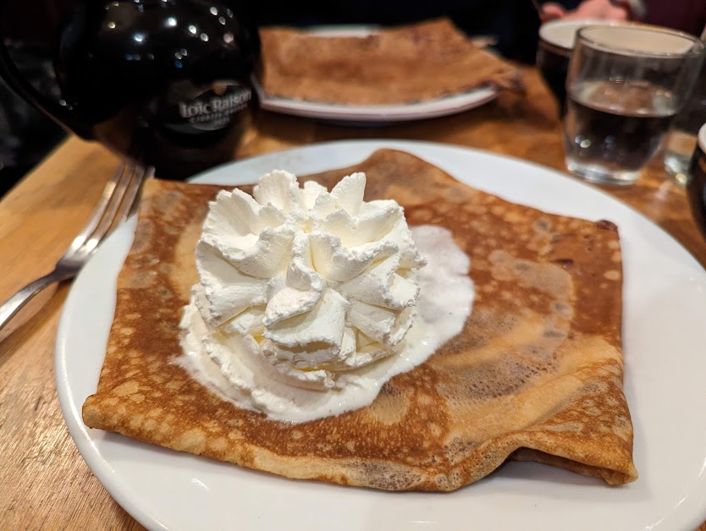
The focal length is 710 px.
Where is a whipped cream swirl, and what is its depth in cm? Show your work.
Location: (305, 279)
Endpoints: (193, 287), (423, 264)
Span in the image = √((423 − 193)² + (287 − 264)²) = 231 px
True span ≈ 9.1 cm
Depth = focal length × true span / span in the image = 710 × 9.1 / 231 = 28.0 cm
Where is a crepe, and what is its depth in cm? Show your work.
Location: (426, 407)
Endpoints: (108, 353), (616, 348)
Span in the image = √((616 − 108)² + (353 − 348)²) = 508 px
True span ≈ 19.8 cm
Depth = focal length × true span / span in the image = 710 × 19.8 / 508 = 27.7 cm
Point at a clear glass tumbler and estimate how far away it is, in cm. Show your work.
Location: (625, 97)
Endpoints: (584, 177), (660, 28)
Span in the image = √((660 − 584)² + (177 − 28)²) = 167 px
True span ≈ 9.6 cm
Depth = focal length × true span / span in the image = 710 × 9.6 / 167 = 40.8 cm
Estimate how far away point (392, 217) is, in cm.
28.7
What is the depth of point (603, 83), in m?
0.41
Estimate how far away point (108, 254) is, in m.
0.32
